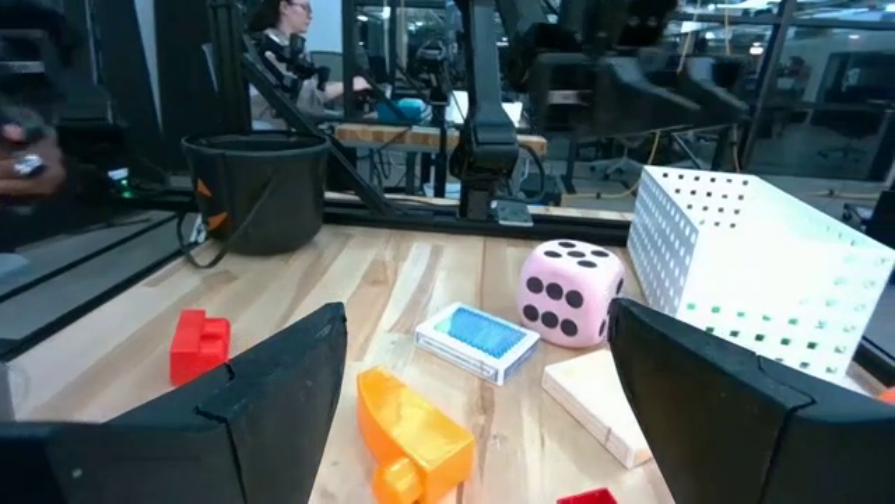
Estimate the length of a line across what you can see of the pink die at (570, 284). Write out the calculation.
Physical span ≈ 10.1 cm
Edges: (554, 343), (582, 242)
Span in pixels = √((582 − 554)² + (343 − 242)²) = 105 px
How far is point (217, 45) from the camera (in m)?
0.62
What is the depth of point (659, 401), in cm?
8.7
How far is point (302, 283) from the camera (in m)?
0.52
